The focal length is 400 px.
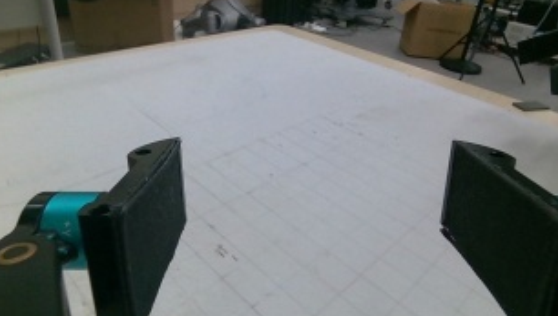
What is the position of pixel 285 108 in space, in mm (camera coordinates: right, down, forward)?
(6, -49, 395)

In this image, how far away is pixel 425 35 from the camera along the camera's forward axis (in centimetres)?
268.9

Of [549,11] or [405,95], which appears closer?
[405,95]

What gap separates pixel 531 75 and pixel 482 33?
418 mm

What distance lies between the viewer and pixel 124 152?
0.999ft

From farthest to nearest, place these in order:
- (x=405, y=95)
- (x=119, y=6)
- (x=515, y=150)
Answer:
(x=119, y=6) → (x=405, y=95) → (x=515, y=150)

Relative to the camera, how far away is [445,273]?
0.230m

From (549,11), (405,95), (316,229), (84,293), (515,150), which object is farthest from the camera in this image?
(549,11)

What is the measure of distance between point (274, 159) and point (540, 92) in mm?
2595

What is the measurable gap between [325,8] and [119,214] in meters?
3.741

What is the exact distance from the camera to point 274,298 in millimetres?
204

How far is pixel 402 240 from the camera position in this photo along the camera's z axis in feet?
0.819

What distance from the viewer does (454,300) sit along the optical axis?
8.40 inches

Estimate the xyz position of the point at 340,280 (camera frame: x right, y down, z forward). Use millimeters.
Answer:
(33, 66, 218)

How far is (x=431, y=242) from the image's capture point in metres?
0.250

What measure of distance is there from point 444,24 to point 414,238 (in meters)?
2.755

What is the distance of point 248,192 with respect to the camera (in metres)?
0.276

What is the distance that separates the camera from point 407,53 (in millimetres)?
2784

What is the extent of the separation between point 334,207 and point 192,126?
0.150 meters

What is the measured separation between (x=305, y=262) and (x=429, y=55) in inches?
111.53

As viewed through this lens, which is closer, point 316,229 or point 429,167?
point 316,229

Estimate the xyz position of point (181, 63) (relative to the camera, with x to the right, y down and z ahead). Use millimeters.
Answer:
(-120, -116, 481)

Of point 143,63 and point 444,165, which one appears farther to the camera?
point 143,63
